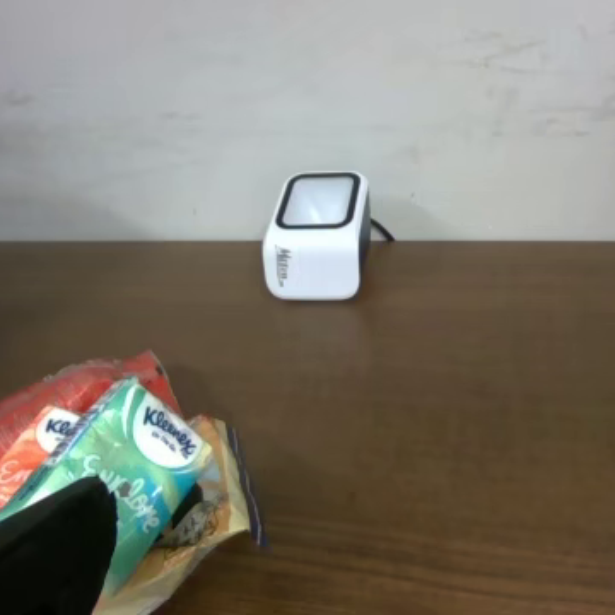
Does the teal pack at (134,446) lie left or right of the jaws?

Left, I think.

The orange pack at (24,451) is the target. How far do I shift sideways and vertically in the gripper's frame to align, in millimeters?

Shift 163 millimeters to the left and 95 millimeters down.

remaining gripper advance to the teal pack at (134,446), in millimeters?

116 millimeters or so.

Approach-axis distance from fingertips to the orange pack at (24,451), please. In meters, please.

I'd say 0.129 meters.

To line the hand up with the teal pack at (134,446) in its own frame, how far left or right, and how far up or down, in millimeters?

In the tool frame, pointing the fingers straight at the teal pack at (134,446) calls for a shift of 104 millimeters to the left and 81 millimeters down.

